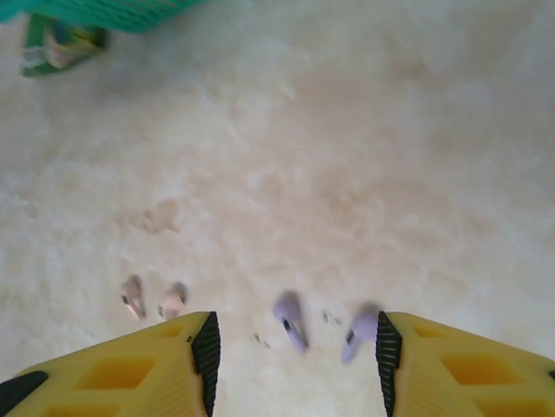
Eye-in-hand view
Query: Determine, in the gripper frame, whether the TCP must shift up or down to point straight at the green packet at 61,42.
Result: up
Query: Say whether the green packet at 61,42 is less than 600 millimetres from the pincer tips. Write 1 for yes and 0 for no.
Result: 1
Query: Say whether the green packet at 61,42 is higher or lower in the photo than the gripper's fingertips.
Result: higher
